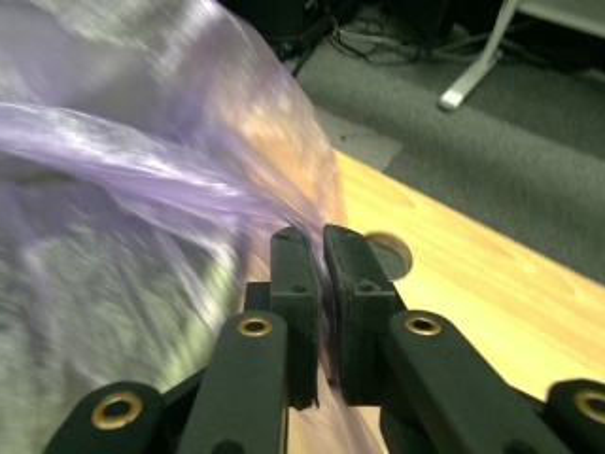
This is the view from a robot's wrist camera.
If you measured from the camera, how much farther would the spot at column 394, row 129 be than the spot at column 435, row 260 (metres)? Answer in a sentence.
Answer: The gap is 1.12 m.
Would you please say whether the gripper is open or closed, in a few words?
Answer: Closed or nearly closed
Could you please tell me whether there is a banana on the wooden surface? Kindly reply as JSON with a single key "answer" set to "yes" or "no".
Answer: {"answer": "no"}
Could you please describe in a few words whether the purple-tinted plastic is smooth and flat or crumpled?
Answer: Crumpled and wrinkled
